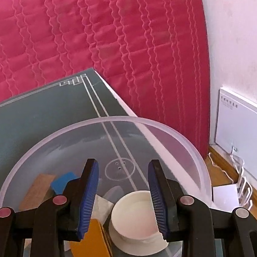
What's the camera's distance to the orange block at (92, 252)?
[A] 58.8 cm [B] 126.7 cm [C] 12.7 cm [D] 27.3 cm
C
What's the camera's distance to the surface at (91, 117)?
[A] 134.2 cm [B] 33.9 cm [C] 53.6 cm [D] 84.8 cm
B
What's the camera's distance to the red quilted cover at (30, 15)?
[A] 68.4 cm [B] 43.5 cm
B
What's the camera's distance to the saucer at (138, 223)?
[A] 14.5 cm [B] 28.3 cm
A
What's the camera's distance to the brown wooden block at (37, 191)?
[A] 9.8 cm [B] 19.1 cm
B
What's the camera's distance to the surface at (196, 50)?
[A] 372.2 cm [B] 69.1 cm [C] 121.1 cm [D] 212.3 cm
B
